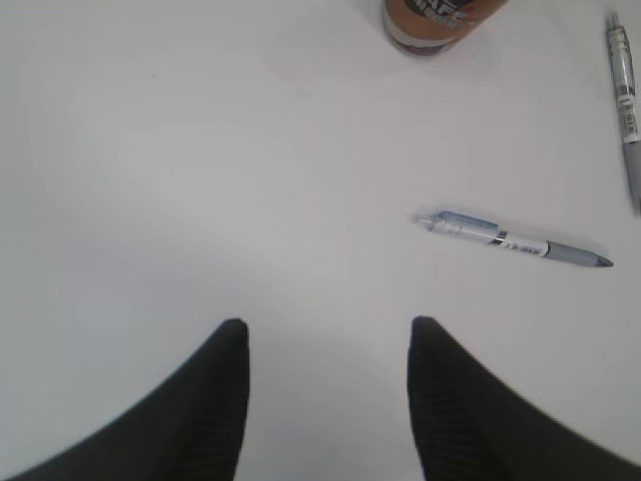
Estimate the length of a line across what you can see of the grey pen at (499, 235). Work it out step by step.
Physical span: about 14.0 cm
Opposite edges: (416, 215), (611, 262)
Apparent span = sqrt((611 - 416)^2 + (262 - 215)^2) = 201 px
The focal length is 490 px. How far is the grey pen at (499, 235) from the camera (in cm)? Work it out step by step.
Depth = focal length * physical span / apparent span = 490 * 14.0 / 201 = 34.1 cm
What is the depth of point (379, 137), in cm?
30.8
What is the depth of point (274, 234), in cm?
29.3
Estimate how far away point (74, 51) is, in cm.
27.2
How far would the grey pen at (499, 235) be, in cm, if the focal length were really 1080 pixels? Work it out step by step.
Depth = focal length * physical span / apparent span = 1080 * 14.0 / 201 = 75.2 cm
